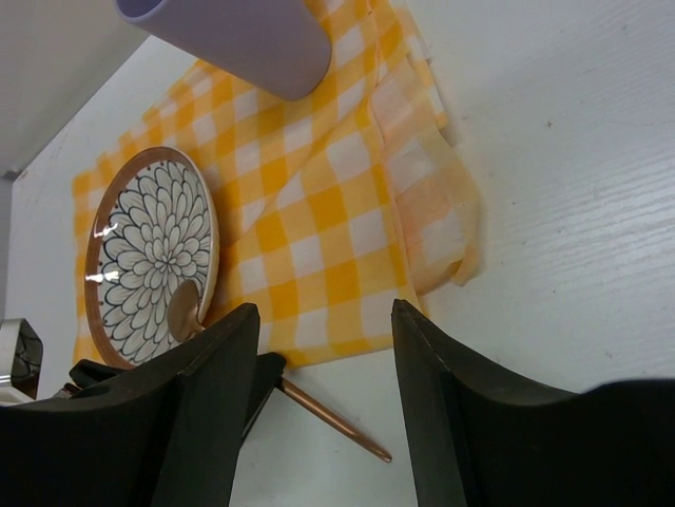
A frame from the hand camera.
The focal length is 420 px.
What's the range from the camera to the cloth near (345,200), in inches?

It's about 10.6 in away.

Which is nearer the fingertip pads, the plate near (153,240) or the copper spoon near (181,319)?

the copper spoon

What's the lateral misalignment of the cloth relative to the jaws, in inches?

That's 0.4 in to the right.

